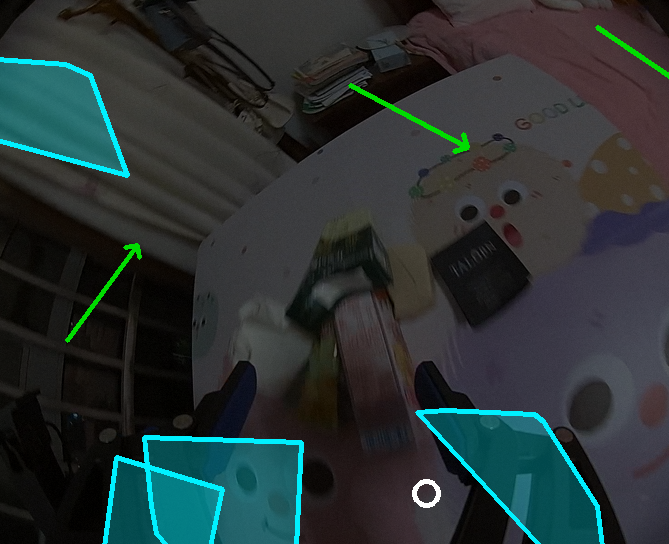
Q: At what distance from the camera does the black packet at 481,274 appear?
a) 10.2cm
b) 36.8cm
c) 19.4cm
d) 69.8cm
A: c
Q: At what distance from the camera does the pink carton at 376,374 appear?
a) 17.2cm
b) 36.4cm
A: a
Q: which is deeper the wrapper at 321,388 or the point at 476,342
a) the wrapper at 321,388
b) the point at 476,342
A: a
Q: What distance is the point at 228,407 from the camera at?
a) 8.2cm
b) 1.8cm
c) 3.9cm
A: a
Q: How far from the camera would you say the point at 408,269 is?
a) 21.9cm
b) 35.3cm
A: a
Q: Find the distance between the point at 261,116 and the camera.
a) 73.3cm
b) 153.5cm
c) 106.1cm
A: a
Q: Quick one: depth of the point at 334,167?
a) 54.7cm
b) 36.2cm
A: b
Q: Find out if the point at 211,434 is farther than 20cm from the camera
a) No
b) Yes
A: a
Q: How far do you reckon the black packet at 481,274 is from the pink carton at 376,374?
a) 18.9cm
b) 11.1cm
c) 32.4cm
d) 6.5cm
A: b
